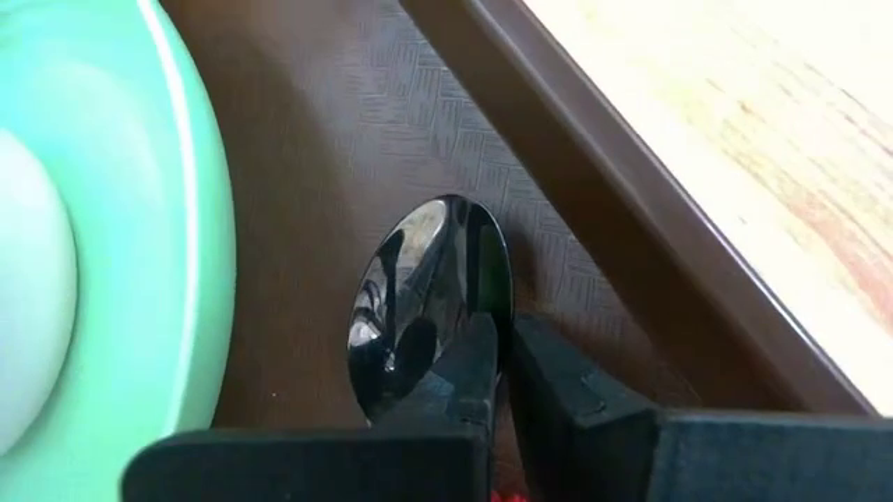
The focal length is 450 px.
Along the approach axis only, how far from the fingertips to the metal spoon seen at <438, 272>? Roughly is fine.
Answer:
Around 1 cm to go.
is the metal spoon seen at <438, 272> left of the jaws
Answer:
yes
